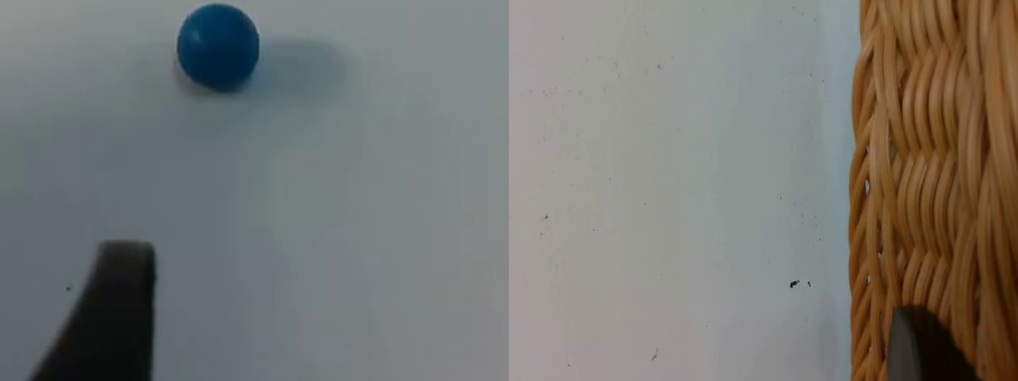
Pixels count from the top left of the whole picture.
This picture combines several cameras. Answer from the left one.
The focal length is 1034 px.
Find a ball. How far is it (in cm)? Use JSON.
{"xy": [218, 46], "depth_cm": 51.2}
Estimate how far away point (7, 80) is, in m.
0.556
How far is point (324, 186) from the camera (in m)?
0.492
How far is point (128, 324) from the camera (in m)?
0.099
